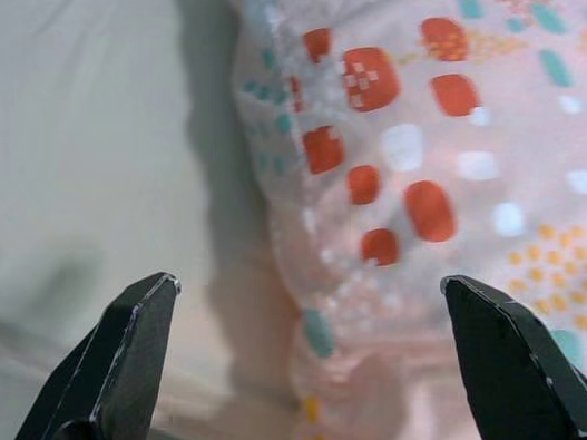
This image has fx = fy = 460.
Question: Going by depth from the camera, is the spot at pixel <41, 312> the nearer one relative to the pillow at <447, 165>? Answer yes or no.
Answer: no

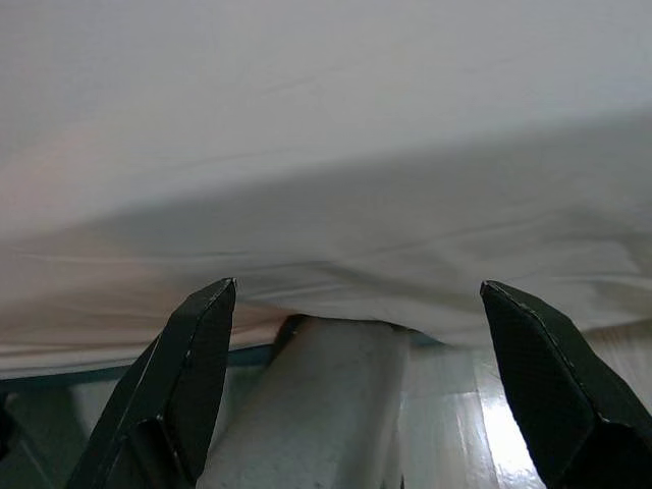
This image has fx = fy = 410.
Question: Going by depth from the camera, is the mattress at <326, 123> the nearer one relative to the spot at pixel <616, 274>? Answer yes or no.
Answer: yes

